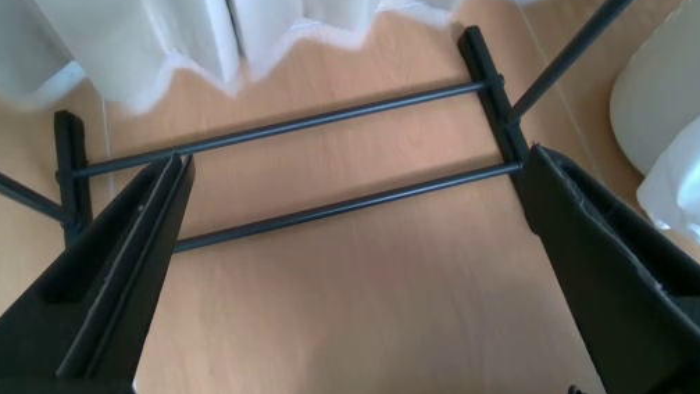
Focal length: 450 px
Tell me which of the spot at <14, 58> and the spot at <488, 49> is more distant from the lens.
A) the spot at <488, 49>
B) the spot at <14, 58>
A) the spot at <488, 49>
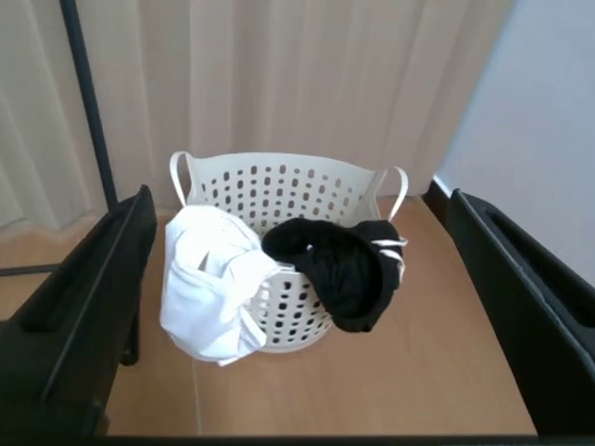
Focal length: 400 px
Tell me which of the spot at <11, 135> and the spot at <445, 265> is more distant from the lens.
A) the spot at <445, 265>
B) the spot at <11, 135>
A) the spot at <445, 265>
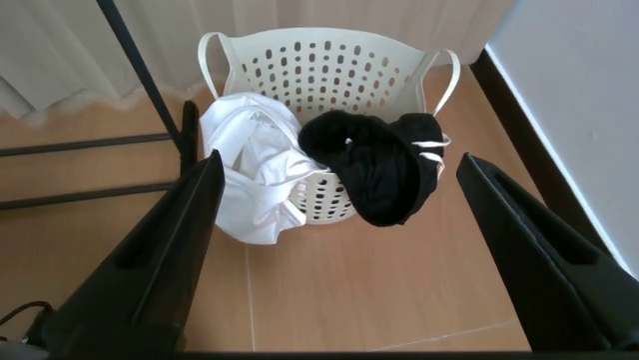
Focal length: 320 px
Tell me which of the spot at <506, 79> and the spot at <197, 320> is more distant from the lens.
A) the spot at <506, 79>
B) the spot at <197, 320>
A) the spot at <506, 79>
